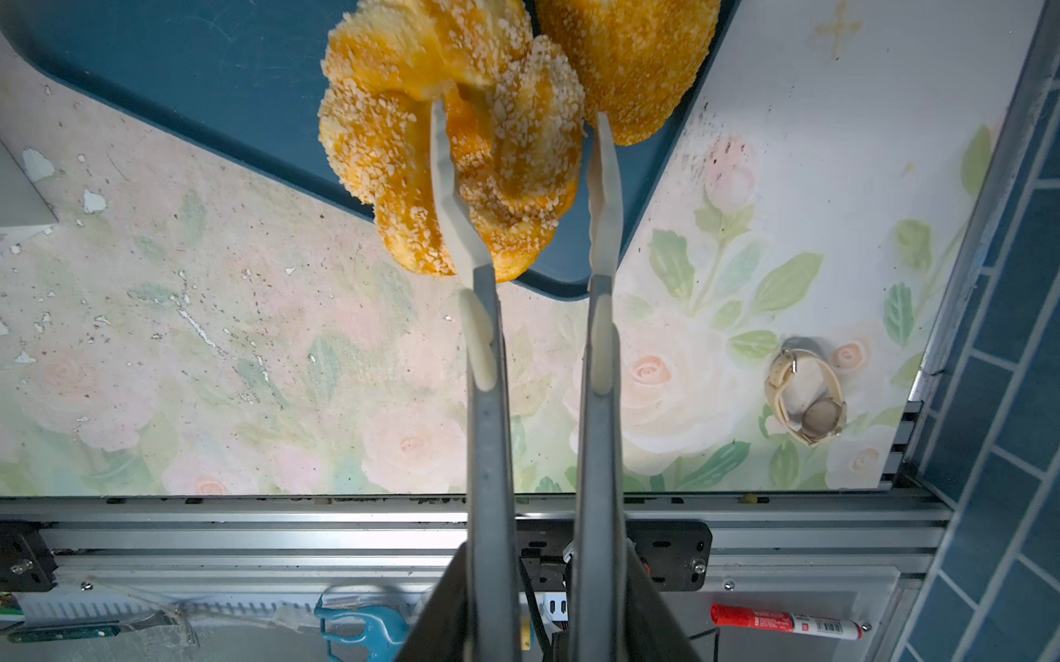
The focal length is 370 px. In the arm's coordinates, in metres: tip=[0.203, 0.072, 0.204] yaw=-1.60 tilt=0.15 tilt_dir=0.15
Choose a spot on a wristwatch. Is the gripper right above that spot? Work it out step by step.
Wristwatch: pixel (805, 396)
Spot straight below the gripper: (541, 330)
Gap right in the picture ~ 0.211 m
Gap up in the picture ~ -0.051 m
Picture right, in the arm's axes = (cos(yaw), sin(yaw)) = (cos(-1.60), sin(-1.60)) = (-0.029, -1.000)
Picture up, in the arm's axes = (-sin(yaw), cos(yaw)) = (1.000, -0.029)
Move = gap right * picture right + gap up * picture up = 0.211 * (-0.029, -1.000) + (-0.051) * (1.000, -0.029) = (-0.057, -0.210) m
Target = tip + move = (0.203, 0.072) + (-0.057, -0.210) = (0.146, -0.138) m
Length of the move = sqrt((-0.057)**2 + (-0.210)**2) = 0.218 m
Lined up (within 0.02 m)? 0.218 >= 0.02, so no
